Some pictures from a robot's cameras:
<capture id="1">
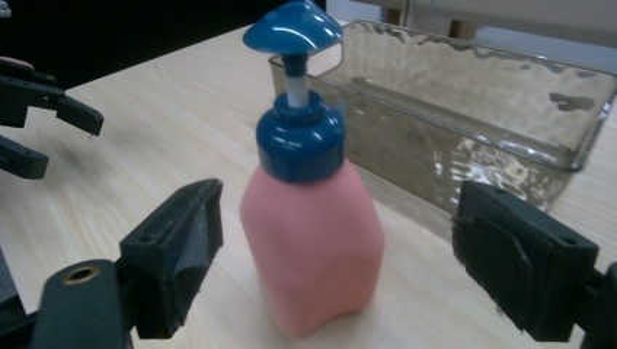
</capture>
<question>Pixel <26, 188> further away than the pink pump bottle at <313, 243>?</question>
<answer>yes</answer>
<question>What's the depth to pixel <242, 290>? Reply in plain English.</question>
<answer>It's about 218 millimeters away.</answer>
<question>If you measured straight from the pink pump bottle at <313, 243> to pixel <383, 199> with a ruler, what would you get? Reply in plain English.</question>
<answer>Around 146 millimeters.</answer>
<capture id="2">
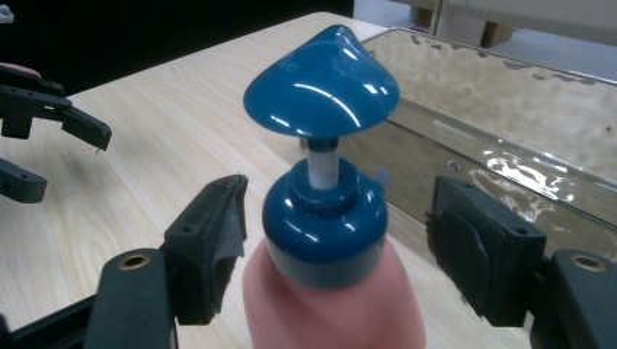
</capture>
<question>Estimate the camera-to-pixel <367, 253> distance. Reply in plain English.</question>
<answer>73 millimeters from the camera.</answer>
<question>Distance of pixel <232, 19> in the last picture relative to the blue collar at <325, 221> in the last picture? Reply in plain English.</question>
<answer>I get 1250 millimeters.</answer>
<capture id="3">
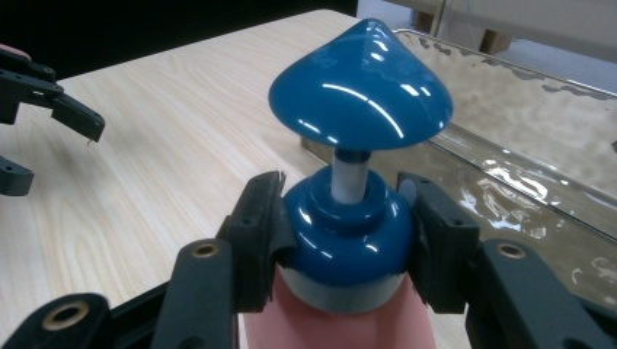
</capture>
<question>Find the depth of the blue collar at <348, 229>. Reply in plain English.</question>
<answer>I'd say 77 millimeters.</answer>
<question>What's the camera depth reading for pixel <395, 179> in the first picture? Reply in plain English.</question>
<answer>It's roughly 273 millimeters from the lens.</answer>
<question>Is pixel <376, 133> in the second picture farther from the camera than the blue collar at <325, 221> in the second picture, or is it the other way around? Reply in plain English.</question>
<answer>Pixel <376, 133> in the second picture, by depth.</answer>
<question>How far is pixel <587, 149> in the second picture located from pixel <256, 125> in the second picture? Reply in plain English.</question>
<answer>310 millimeters or so.</answer>
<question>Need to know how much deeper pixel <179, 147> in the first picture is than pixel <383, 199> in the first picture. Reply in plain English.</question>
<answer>71 millimeters behind.</answer>
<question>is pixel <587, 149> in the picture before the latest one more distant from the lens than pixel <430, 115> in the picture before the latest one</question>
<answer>no</answer>
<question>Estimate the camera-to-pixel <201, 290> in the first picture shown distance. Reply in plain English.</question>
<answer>Around 219 millimeters.</answer>
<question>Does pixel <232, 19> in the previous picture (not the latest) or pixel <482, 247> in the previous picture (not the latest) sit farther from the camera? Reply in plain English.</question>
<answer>It would be pixel <232, 19> in the previous picture (not the latest).</answer>
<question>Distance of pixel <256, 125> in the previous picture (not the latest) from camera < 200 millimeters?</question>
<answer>no</answer>
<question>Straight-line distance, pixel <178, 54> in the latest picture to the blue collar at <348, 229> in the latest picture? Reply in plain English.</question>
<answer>Straight line: 487 millimeters.</answer>
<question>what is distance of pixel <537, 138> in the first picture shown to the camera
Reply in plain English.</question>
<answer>It's 318 millimeters away.</answer>
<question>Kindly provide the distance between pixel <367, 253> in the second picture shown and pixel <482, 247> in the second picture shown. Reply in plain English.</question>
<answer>I get 27 millimeters.</answer>
